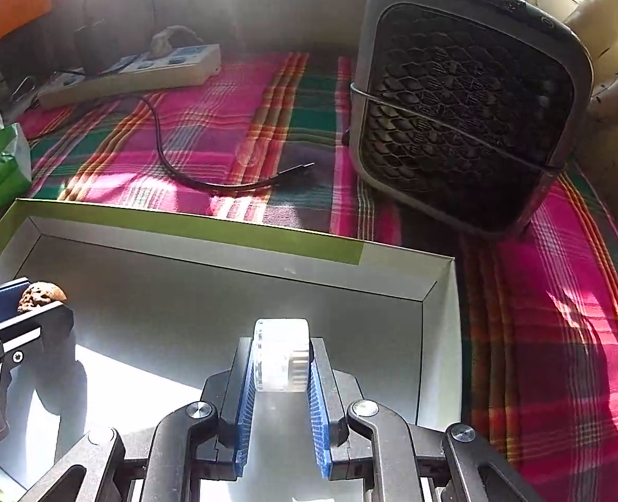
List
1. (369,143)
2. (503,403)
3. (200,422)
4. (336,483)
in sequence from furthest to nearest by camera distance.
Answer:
(369,143)
(503,403)
(336,483)
(200,422)

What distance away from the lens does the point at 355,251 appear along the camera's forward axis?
0.413 feet

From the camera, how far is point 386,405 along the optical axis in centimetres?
11.7

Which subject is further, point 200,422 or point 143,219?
point 143,219

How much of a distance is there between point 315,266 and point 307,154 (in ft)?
0.342

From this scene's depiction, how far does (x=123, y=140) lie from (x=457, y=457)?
0.286 metres

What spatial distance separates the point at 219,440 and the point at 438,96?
0.501ft

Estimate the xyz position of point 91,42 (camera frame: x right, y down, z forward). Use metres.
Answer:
(-0.243, -0.250, 0.251)

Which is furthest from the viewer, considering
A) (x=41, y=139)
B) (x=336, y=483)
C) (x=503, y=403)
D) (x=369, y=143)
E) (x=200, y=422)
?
(x=41, y=139)

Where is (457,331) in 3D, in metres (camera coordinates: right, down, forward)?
(0.052, 0.027, 0.100)

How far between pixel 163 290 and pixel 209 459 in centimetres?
10.1

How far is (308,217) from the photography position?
17.4 centimetres

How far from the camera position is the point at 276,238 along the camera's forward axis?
0.128 m

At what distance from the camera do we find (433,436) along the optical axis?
0.069 m

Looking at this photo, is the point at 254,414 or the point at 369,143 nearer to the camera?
the point at 254,414

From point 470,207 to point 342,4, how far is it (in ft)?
1.208

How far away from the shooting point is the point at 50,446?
3.50 inches

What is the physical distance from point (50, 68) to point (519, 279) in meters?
0.727

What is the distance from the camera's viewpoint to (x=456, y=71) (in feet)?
0.369

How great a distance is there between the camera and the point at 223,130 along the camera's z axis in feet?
0.756

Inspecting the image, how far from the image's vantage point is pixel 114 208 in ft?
0.426

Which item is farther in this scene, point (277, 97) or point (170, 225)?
point (277, 97)

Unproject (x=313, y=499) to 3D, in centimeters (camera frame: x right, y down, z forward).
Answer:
(0.4, 9.1, 9.3)
